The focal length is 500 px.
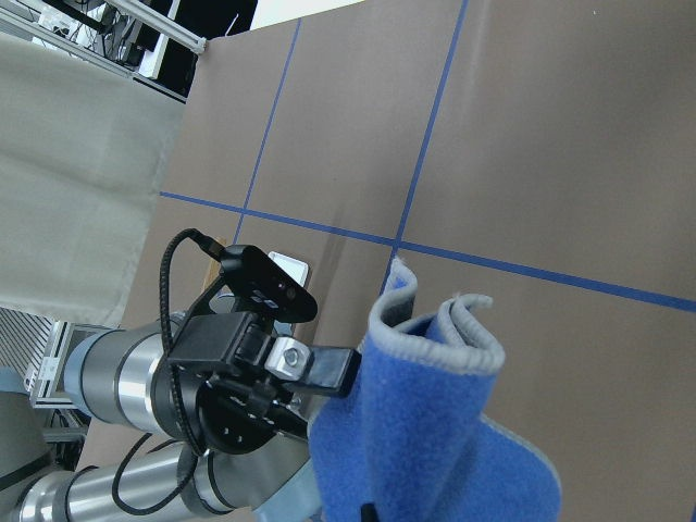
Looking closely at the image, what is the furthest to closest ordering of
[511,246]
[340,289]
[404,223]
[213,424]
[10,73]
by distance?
[10,73], [340,289], [404,223], [511,246], [213,424]

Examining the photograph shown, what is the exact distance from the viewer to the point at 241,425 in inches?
13.10

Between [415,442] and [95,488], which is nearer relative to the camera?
[415,442]

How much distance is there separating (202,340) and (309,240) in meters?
0.528

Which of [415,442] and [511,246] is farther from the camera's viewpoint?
[511,246]

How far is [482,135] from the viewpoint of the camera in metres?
0.645

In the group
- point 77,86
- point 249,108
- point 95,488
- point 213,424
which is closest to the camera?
point 213,424

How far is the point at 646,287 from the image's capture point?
47.8 cm

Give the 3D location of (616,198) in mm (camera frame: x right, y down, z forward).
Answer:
(273, -63, 515)

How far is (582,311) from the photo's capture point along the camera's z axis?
1.687 ft

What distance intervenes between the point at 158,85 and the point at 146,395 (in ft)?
5.742

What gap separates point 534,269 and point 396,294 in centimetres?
40.3

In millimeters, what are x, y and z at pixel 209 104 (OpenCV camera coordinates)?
(-333, -368, 1198)

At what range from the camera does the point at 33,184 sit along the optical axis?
5.102ft

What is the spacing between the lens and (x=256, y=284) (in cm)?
35.4

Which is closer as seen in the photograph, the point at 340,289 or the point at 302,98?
the point at 340,289

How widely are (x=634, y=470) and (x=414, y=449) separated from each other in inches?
15.03

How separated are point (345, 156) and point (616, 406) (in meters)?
0.530

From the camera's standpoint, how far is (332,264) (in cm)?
78.6

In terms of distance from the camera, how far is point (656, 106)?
19.97 inches

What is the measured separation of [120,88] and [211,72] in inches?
26.24

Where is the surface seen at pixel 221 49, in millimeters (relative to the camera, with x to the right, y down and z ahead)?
(-311, -510, 1221)

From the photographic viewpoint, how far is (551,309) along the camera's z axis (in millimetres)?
536
